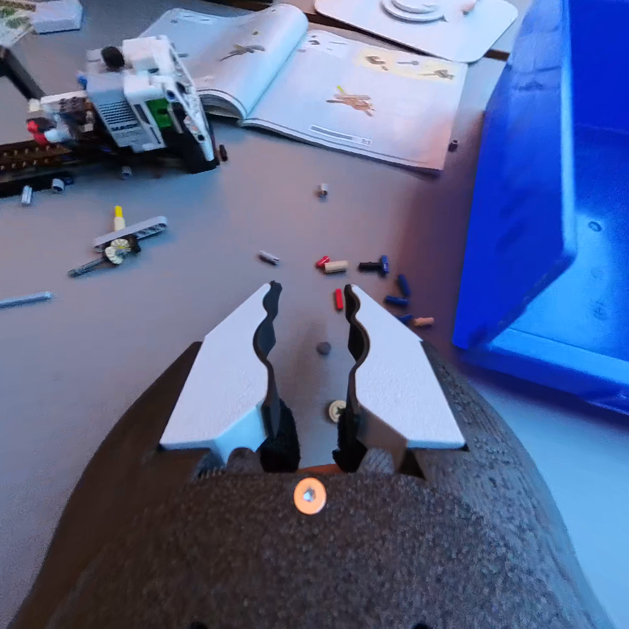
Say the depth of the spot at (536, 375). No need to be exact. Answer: approximately 13 cm
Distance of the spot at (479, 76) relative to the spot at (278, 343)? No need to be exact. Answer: approximately 37 cm
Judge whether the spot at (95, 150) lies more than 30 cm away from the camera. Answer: no
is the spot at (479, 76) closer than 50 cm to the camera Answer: yes
